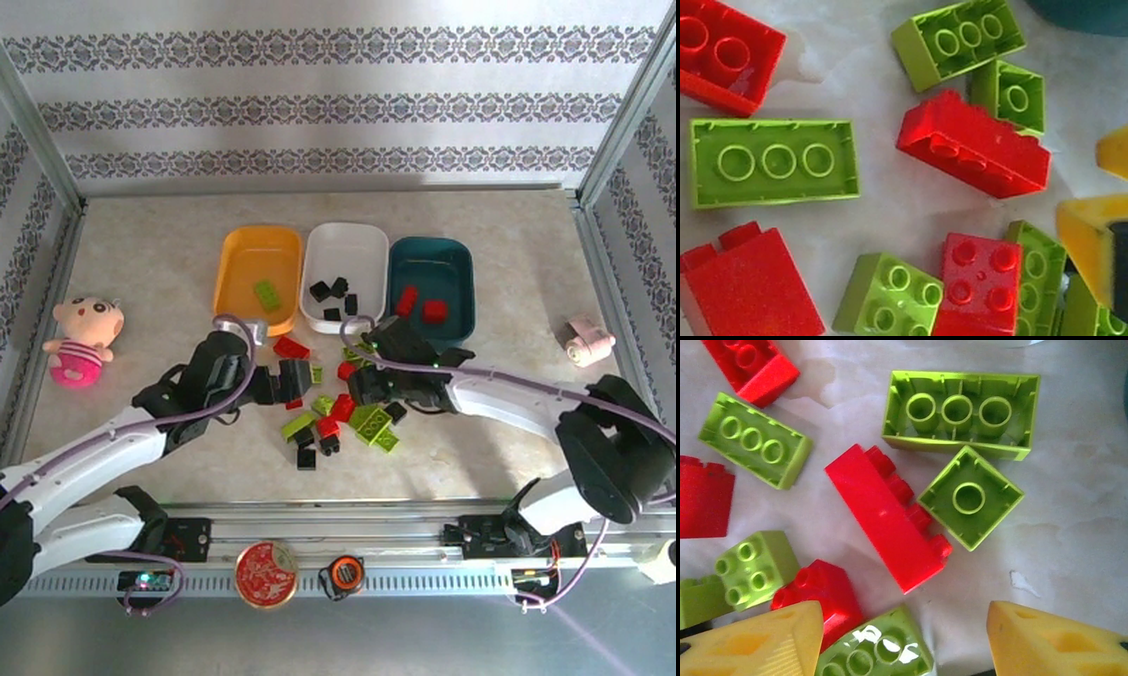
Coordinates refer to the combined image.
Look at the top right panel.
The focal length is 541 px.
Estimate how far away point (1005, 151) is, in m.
0.24
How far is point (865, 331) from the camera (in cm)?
19.5
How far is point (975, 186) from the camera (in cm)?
26.0
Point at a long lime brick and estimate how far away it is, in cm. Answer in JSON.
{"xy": [773, 162], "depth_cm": 20.3}
